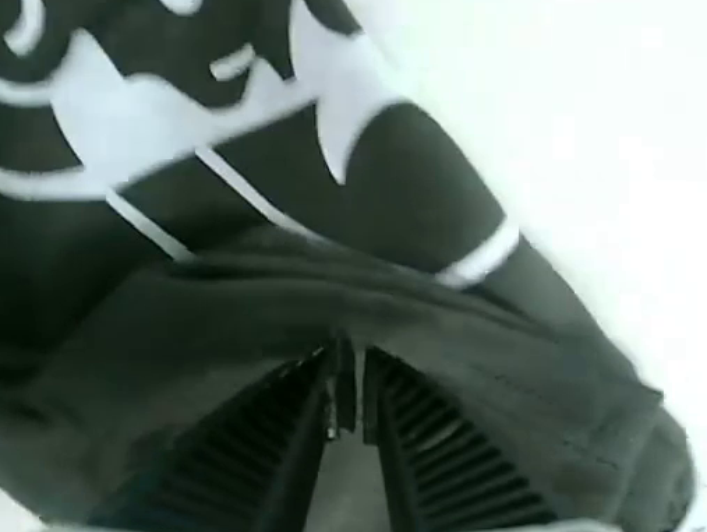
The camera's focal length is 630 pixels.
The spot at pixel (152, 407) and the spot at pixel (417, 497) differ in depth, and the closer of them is the spot at pixel (417, 497).
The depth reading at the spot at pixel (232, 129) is 13.5 cm.
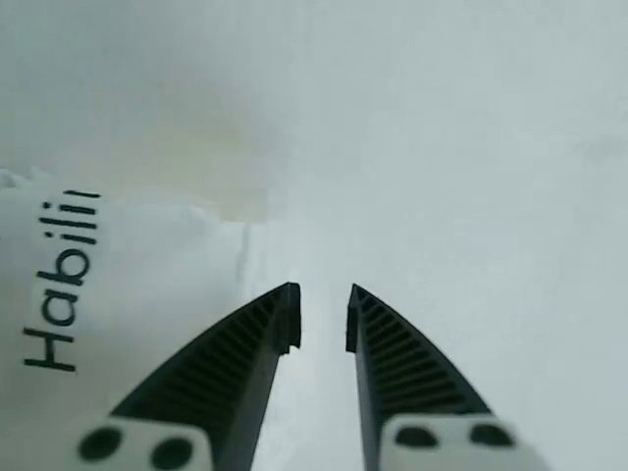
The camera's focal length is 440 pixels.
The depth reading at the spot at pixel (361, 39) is 17.1 cm.
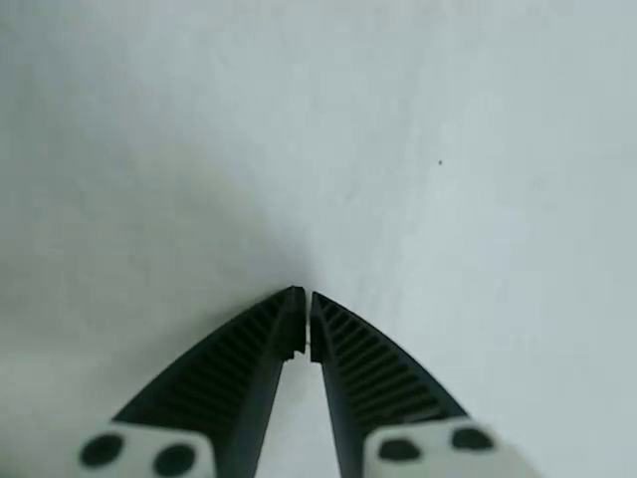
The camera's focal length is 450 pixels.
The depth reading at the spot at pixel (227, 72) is 11.1 cm.
